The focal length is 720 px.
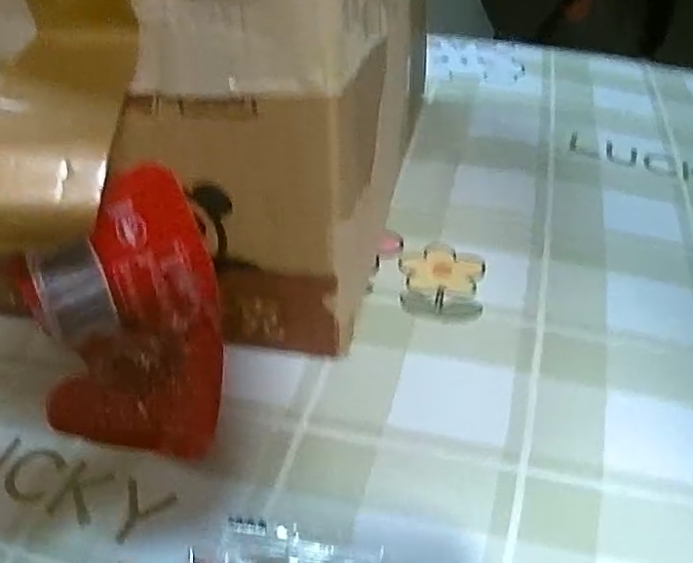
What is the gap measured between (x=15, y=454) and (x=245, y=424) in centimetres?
7.3

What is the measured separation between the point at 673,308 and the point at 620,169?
0.326 ft

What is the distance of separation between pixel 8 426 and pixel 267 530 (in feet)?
0.31

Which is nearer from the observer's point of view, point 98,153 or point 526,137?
point 98,153

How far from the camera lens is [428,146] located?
34.1cm

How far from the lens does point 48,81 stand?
151 millimetres

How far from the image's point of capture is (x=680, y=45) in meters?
1.09

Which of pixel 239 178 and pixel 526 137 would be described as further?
pixel 526 137

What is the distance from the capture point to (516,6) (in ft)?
4.53

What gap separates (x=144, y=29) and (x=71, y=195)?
49 millimetres

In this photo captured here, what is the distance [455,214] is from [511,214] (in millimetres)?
23

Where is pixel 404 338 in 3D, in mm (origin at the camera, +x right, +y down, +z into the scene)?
(19, 18, 239)

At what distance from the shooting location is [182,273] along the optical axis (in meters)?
0.20

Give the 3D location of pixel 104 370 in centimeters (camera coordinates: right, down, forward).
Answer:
(-7.2, 2.6, 20.9)

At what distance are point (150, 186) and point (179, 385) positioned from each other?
0.184ft

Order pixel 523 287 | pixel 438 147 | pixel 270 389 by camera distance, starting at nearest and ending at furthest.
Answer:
pixel 270 389
pixel 523 287
pixel 438 147

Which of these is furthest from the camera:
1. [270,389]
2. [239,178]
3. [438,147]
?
[438,147]

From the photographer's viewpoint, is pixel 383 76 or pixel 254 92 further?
pixel 383 76

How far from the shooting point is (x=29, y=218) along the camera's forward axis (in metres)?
0.14

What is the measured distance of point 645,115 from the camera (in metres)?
0.38

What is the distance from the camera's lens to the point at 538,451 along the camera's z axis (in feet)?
0.66

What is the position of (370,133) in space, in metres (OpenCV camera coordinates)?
(0.008, -0.045, 0.219)

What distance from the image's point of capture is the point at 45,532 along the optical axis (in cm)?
18.2
